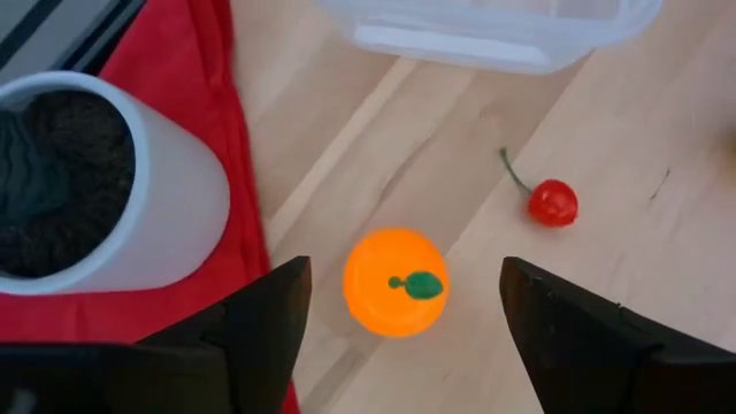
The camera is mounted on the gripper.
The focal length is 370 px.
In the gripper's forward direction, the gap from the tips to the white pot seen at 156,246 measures 5.1 centimeters.
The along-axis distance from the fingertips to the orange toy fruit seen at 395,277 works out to 4.8 centimeters.
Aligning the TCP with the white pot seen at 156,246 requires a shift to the left.
